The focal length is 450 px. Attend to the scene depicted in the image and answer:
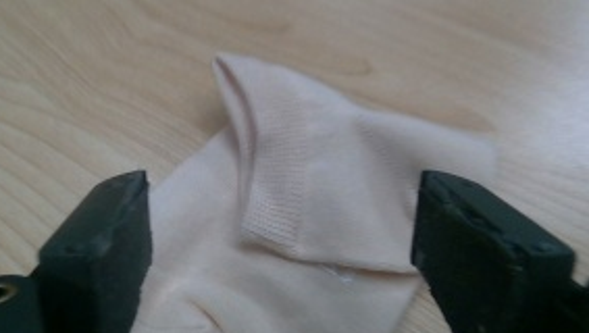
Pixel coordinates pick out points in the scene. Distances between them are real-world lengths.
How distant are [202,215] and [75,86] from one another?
8.2 centimetres

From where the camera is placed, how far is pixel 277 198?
150 mm

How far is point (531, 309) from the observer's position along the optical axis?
0.070 meters

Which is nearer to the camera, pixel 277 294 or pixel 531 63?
pixel 277 294

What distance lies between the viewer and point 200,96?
0.176 meters

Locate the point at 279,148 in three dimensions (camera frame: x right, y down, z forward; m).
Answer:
(-0.005, -0.006, 0.155)

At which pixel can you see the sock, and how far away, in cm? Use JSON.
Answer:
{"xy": [296, 180], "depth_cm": 15.5}

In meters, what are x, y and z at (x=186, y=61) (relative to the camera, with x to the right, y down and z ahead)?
(-0.045, -0.044, 0.187)

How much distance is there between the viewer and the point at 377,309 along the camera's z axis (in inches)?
5.16

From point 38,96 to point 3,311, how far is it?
13.8cm

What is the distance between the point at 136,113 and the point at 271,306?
3.56 inches

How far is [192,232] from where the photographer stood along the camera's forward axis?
0.461ft

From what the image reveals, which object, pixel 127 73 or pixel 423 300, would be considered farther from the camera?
pixel 127 73

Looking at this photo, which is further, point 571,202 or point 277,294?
point 571,202

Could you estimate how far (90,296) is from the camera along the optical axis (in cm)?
6.2

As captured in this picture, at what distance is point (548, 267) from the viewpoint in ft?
0.226

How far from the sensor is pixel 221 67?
16.3 cm

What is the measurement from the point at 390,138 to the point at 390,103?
25 millimetres
